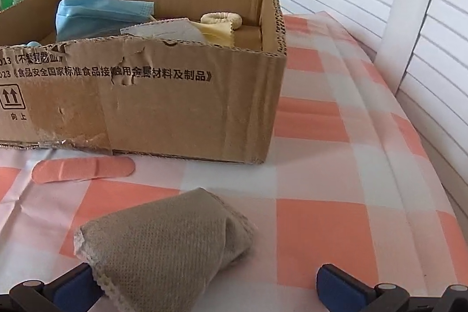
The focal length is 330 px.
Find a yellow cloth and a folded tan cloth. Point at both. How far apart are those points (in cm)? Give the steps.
Yellow cloth: pixel (218, 33), depth ≈ 27.9 cm
Folded tan cloth: pixel (163, 262), depth ≈ 12.8 cm
Gap across the image ≈ 17.3 cm
Depth gap = 27.9 - 12.8 = 15.1 cm
Total distance = √(gap across the image² + depth gap²) = √(17.3² + 15.1²) = 23.0 cm
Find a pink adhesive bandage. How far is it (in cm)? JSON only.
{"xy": [84, 169], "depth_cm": 19.3}
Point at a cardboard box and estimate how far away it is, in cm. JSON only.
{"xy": [117, 106], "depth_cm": 17.4}
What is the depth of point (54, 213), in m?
0.170
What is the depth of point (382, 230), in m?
0.170
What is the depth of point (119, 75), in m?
0.160
